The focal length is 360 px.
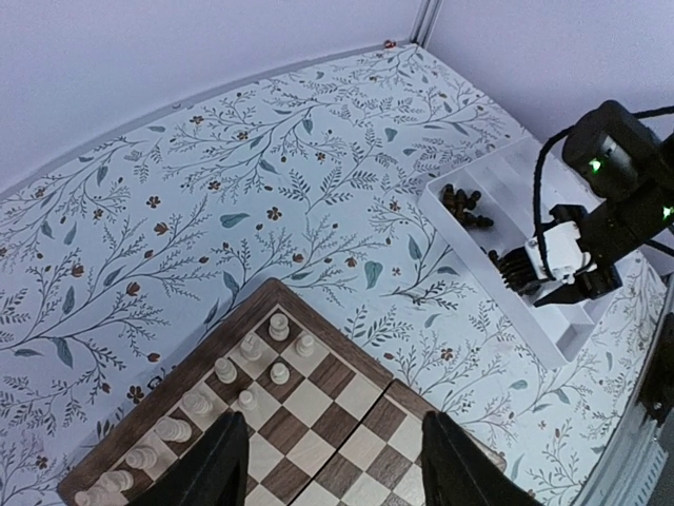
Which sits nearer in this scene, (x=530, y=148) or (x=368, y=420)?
(x=368, y=420)

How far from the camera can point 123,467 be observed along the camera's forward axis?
0.22 m

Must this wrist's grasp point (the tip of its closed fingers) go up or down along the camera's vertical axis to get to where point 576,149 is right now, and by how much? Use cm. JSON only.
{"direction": "up", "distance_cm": 13.3}

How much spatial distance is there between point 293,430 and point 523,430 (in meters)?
0.24

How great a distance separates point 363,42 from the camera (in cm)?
63.5

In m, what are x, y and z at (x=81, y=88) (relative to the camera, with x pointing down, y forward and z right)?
(-0.205, 0.352, -0.324)

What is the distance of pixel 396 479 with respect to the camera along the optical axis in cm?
25.1

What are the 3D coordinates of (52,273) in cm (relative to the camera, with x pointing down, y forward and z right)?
(2.8, 30.8, -30.6)

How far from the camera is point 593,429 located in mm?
313

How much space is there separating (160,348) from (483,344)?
1.064 feet

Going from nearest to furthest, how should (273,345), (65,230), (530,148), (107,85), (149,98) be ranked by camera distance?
(273,345) → (65,230) → (107,85) → (149,98) → (530,148)

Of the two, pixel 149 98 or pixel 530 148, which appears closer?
pixel 149 98

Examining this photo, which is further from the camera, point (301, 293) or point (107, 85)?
point (107, 85)

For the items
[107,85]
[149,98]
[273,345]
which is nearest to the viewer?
[273,345]

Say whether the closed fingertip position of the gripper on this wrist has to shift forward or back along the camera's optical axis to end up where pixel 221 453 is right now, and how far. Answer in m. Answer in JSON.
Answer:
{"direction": "back", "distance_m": 0.019}

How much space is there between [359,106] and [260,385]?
1.358ft

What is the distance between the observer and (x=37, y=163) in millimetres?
374

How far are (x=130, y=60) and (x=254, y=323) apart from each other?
37.5 centimetres

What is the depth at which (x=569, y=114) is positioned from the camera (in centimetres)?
53.5

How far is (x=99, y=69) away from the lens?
1.154 ft

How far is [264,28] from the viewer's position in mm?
477

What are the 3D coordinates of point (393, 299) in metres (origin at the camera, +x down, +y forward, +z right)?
(0.053, 0.362, 0.061)

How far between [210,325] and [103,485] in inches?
6.96

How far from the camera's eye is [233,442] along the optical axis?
8.4 centimetres

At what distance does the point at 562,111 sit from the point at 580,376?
0.47m

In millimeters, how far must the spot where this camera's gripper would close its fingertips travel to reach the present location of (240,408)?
200

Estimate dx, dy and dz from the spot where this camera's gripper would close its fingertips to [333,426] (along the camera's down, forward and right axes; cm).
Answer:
(9.3, 17.3, -0.1)
